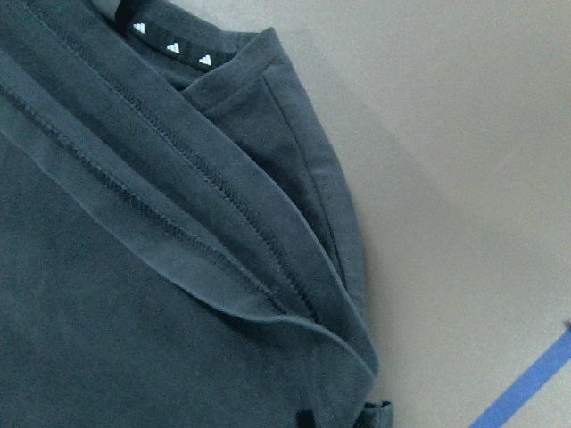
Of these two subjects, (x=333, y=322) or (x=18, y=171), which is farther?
(x=18, y=171)

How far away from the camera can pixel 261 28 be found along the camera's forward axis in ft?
0.683

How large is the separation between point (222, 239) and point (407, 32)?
0.445 ft

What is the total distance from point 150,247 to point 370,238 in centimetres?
10.6

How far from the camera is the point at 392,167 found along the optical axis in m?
0.200

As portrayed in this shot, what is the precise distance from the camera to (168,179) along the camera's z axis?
0.198 meters

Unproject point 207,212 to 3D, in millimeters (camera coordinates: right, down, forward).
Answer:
(-37, 0, 195)

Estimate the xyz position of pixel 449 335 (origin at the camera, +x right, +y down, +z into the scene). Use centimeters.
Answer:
(7.7, 5.8, 19.5)

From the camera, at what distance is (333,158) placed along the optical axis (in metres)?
0.200

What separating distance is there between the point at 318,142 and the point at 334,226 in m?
0.042

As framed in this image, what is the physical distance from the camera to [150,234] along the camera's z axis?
0.644 ft

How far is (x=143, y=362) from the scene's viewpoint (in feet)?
0.653

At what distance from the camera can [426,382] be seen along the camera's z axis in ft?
0.636

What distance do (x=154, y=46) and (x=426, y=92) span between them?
13.7 centimetres

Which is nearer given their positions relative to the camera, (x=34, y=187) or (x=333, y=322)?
(x=333, y=322)

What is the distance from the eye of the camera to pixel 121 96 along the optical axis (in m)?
0.204

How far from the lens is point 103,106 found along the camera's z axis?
0.204 metres

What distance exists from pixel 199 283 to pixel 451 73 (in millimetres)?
158

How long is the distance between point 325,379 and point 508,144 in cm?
14.0

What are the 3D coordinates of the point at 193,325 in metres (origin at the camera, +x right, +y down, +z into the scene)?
(-0.045, 0.054, 0.197)
